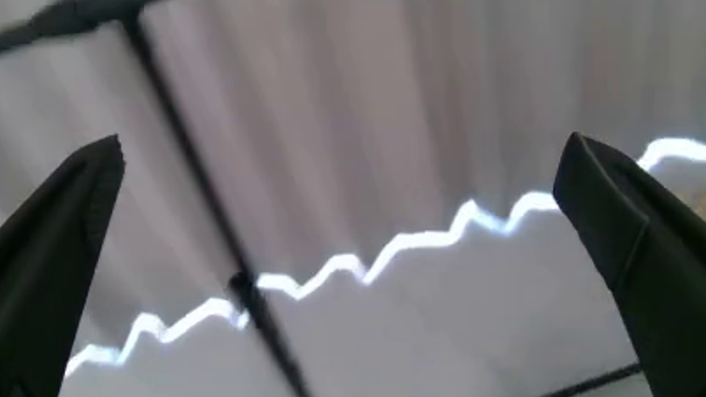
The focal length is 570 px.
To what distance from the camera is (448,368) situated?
1.305 m

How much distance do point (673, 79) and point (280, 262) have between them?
1.043 metres

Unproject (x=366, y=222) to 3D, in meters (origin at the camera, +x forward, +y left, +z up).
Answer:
(1.469, -0.028, -0.060)

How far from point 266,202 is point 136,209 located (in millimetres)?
299

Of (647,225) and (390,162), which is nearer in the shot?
(647,225)

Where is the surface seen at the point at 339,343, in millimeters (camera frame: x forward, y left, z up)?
(1378, 36, -344)

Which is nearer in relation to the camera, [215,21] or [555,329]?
[215,21]

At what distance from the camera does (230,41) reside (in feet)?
3.488

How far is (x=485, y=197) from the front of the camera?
1.523m

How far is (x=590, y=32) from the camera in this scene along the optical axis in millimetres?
1268

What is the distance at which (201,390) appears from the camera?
1.342 metres

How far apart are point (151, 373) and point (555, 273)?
1012mm

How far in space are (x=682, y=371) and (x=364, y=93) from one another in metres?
1.092

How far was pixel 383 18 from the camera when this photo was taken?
1.125 metres

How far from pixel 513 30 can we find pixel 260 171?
0.622 meters

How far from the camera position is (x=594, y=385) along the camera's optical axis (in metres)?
1.240

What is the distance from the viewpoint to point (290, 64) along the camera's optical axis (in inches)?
44.72

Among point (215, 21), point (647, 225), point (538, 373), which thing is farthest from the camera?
point (538, 373)

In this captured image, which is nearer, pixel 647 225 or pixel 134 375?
pixel 647 225

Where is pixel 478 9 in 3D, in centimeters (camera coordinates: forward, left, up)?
(116.5, -25.0, 38.2)

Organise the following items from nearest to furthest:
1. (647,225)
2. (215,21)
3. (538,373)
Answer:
(647,225), (215,21), (538,373)

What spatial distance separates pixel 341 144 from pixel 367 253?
1.132 ft

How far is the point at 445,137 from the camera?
1372mm
